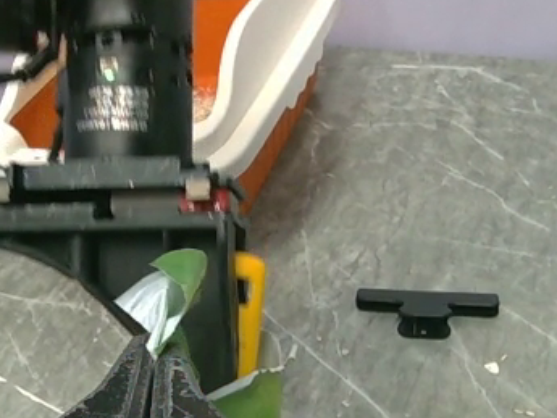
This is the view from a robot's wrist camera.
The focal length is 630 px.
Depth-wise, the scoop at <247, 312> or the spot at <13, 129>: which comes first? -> The scoop at <247, 312>.
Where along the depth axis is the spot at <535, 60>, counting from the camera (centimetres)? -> 75.4 centimetres.
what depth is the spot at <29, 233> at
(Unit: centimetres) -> 24.2 centimetres.
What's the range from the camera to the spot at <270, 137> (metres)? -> 0.611 metres.
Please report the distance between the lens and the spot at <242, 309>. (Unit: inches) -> 10.3 inches.
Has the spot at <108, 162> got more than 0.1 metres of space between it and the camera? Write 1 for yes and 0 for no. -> 1
